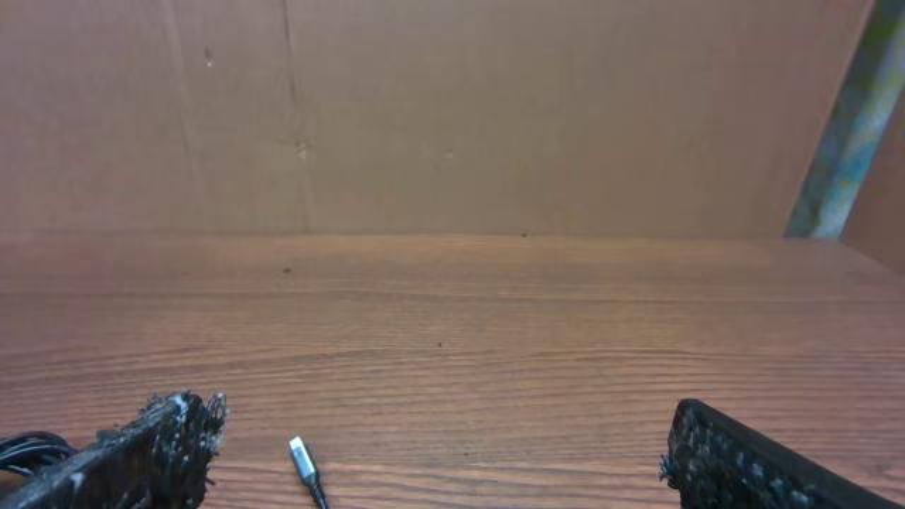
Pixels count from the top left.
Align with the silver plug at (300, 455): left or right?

left

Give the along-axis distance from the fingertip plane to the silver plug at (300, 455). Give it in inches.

5.7 in

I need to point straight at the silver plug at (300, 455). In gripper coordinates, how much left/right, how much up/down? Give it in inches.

3.8 in to the left, then 6.9 in down

